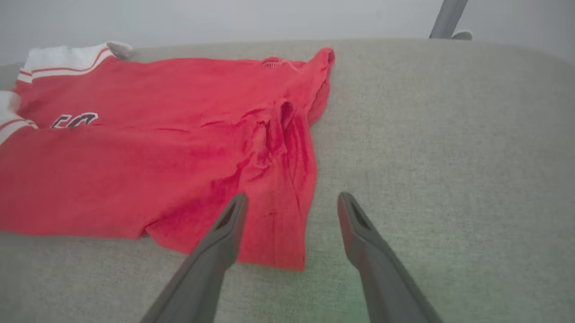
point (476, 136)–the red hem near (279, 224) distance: 19 centimeters
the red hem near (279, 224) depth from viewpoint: 15 centimeters
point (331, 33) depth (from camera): 45 centimeters
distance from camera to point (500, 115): 21 centimeters
